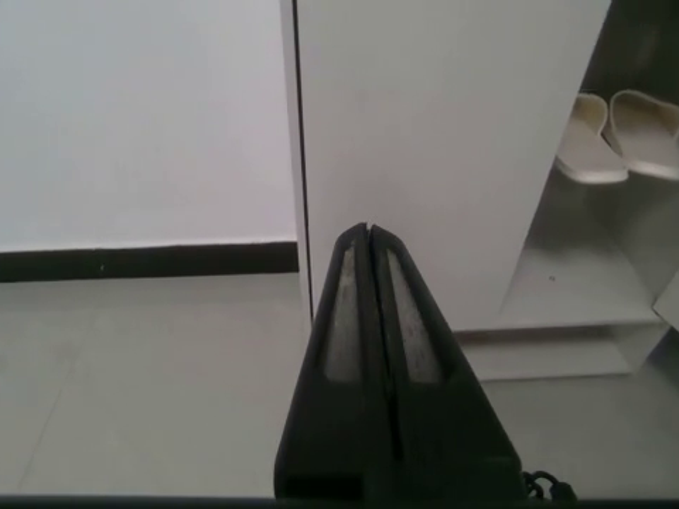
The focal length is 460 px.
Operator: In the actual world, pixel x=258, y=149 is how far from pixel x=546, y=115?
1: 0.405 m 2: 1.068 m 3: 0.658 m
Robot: 1
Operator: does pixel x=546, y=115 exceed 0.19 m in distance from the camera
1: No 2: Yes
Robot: 2
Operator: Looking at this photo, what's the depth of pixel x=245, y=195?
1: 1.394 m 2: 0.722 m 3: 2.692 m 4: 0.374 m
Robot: 2
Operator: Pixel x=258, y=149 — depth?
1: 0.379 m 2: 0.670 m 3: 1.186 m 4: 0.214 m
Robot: 2
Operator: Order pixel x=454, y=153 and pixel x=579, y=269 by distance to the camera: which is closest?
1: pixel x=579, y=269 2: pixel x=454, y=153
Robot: 2
